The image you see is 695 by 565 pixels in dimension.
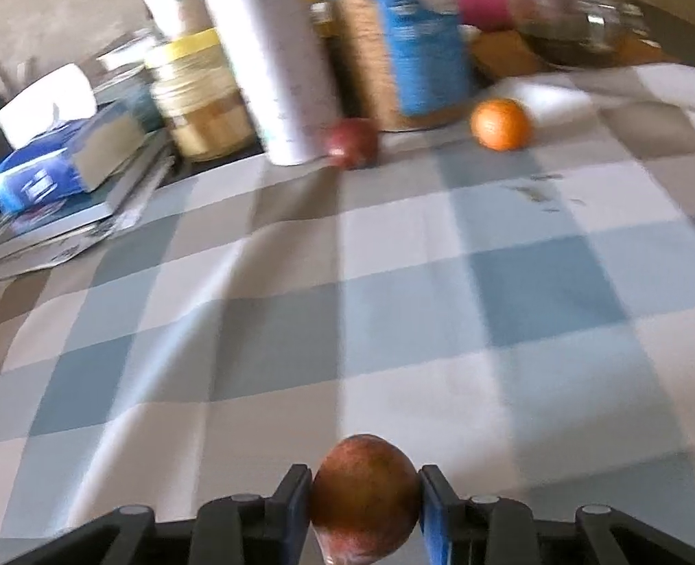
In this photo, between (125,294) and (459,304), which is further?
(125,294)

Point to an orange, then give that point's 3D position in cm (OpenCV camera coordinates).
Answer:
(499, 121), at (9.6, -10.5, 30.9)

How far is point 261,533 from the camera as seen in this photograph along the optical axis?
0.282 feet

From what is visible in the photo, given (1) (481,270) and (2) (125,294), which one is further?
(2) (125,294)

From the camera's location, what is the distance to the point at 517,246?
247mm

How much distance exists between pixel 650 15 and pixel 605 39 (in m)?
0.371

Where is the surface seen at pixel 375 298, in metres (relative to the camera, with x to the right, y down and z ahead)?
(0.014, 0.008, 0.247)

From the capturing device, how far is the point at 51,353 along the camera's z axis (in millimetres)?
296

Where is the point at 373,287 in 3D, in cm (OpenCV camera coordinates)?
(1.3, 0.2, 25.3)

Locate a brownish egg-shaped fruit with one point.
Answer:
[364,502]

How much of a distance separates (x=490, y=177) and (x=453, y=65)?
0.103m

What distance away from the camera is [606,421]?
16.4cm

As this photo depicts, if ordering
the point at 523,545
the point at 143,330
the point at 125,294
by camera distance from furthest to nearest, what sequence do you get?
the point at 125,294 > the point at 143,330 > the point at 523,545

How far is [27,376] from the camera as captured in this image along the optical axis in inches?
11.30

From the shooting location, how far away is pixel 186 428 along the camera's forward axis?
0.708 feet

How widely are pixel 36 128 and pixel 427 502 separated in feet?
1.800

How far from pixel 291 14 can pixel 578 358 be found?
283 mm

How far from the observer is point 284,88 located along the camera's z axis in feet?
1.134

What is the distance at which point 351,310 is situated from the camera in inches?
9.64
